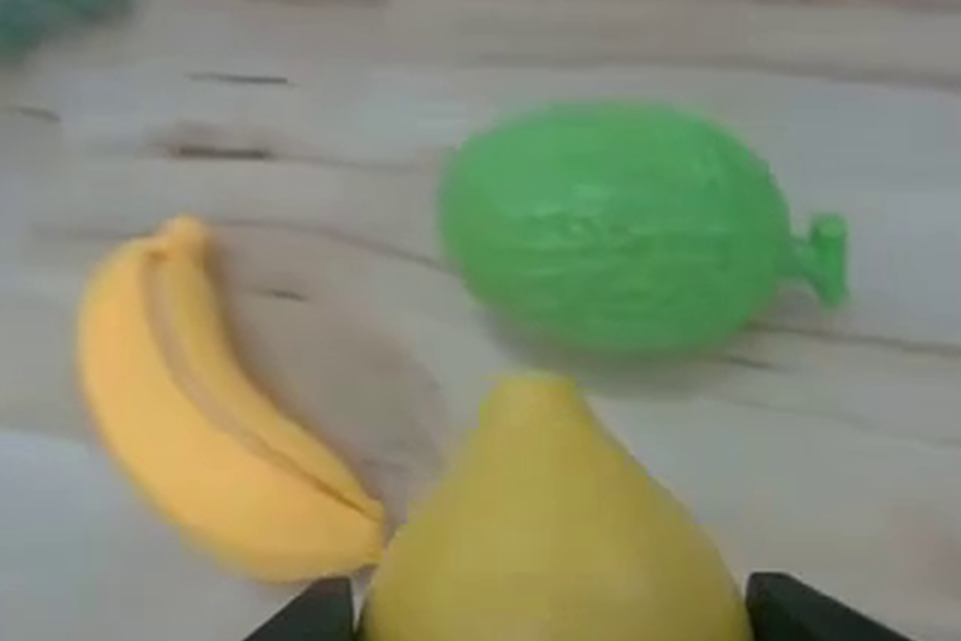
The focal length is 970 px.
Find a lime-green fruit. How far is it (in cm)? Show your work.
Location: (618, 241)
Edges: (441, 227), (845, 227)
Apparent size = 845 - 441 = 404 px
True size: about 8.1 cm
Distance = focal length * true size / apparent size = 970 * 8.1 / 404 = 19.4 cm
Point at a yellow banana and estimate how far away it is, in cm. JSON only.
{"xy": [252, 486], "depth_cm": 19.8}
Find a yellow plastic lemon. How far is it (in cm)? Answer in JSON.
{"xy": [558, 639], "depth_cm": 8.8}
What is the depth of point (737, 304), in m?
0.19
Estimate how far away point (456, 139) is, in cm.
23.7
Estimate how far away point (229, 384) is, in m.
0.21
